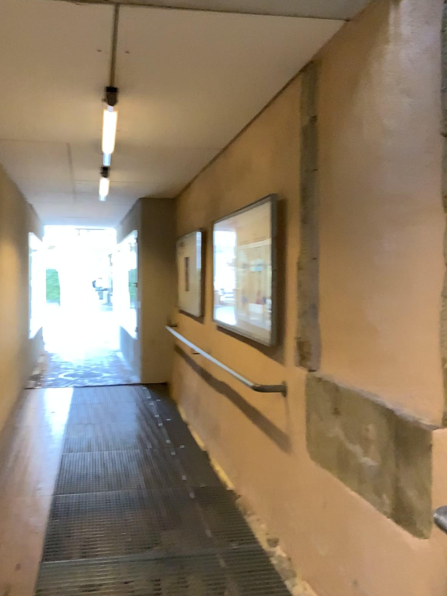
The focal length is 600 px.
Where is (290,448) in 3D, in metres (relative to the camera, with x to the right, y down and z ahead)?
(0.36, 0.82, 3.31)

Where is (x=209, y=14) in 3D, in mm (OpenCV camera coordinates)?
(-59, -1147, 2413)

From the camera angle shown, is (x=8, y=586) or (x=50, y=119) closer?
(x=8, y=586)

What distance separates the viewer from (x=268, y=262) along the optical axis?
11.9 ft

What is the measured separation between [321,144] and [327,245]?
511 mm

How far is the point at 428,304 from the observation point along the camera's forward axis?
6.66ft

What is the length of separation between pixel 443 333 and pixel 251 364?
224 cm

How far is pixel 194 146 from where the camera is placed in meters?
4.87

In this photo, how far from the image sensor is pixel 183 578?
3.01 m

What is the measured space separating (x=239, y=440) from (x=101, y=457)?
1326 mm

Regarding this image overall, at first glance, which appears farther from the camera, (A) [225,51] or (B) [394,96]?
(A) [225,51]

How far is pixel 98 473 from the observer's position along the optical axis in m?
4.52

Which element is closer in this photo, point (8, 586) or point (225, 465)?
point (8, 586)

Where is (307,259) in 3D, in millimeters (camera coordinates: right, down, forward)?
(439, -200, 3167)

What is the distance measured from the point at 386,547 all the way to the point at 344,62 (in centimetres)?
202

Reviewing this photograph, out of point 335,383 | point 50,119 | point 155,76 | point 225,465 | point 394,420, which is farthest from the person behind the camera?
point 225,465

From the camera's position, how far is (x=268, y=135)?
380 cm

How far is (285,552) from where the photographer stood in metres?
3.26

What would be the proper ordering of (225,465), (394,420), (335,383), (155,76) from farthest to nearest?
(225,465) > (155,76) > (335,383) > (394,420)

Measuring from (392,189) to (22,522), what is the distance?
2885mm

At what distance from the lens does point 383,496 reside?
7.40 ft

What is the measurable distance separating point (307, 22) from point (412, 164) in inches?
33.8

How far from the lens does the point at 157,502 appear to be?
400 cm
